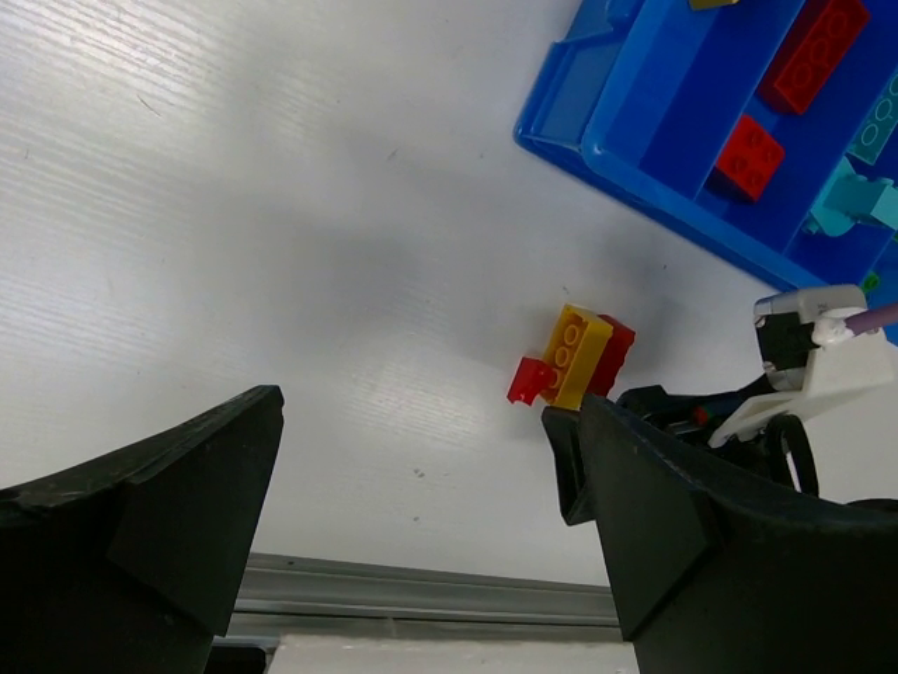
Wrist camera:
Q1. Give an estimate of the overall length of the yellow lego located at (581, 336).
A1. Approximately 6.4 centimeters.

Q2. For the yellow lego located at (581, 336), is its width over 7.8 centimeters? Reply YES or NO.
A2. NO.

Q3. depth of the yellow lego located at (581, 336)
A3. Approximately 35.0 centimeters.

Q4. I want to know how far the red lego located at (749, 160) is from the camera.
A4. Approximately 31.7 centimeters.

